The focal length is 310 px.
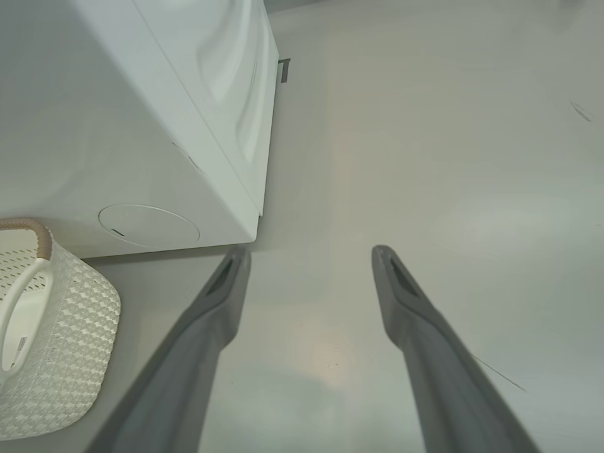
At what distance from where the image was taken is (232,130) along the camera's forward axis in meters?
0.383

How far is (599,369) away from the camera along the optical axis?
0.918 feet

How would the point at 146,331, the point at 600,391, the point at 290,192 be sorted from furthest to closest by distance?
the point at 290,192 > the point at 146,331 > the point at 600,391

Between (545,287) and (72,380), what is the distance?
0.535 meters

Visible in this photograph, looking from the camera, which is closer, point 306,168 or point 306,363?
point 306,363

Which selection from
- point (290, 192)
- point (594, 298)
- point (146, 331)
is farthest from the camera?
point (290, 192)

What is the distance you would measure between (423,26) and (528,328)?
66.4 centimetres

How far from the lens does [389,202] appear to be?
44.7 centimetres

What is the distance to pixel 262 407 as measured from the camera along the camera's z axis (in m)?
0.326

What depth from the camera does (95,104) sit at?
23.0 cm

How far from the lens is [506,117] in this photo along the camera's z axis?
491 millimetres

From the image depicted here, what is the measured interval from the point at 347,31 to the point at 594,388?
80.3cm

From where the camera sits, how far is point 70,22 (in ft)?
0.601

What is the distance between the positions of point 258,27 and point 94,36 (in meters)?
0.444

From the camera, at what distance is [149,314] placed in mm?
422

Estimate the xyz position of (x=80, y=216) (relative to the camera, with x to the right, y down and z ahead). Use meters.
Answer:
(-0.260, -0.011, 0.354)

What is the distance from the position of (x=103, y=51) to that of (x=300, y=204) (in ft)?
1.050

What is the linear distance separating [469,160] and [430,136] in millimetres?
76

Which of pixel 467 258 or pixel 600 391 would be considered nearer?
pixel 600 391

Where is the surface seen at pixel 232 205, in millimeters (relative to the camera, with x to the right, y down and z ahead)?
(-81, -24, 357)

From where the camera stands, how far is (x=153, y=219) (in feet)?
1.190

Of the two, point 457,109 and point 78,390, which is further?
point 457,109

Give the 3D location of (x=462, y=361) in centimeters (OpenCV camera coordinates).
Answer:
(3.7, 3.2, 7.0)
